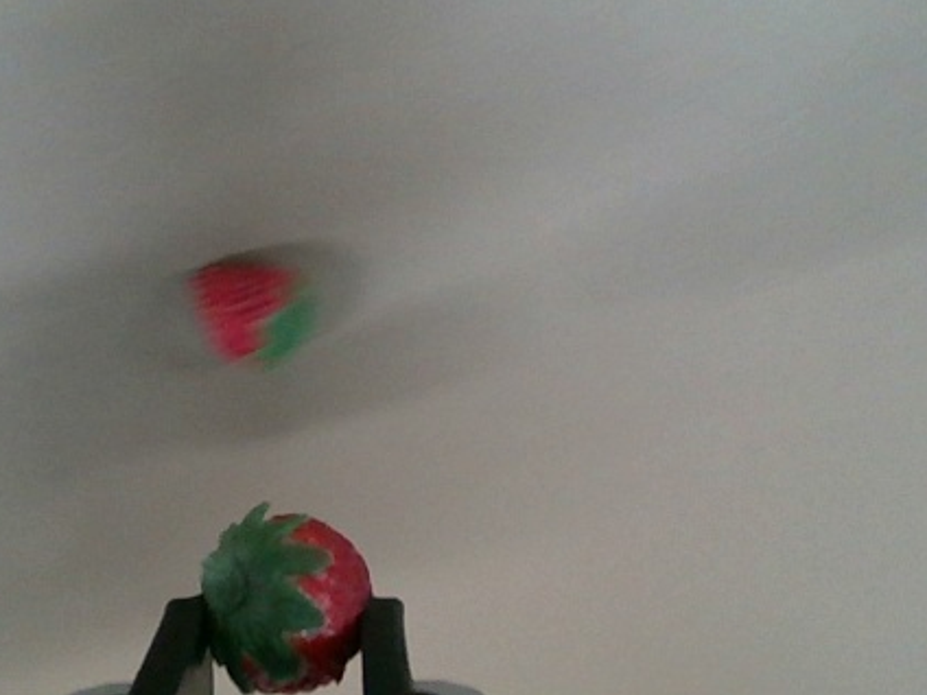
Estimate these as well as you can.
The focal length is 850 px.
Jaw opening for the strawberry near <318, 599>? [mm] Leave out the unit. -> 30
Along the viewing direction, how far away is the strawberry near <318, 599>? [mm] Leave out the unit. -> 148
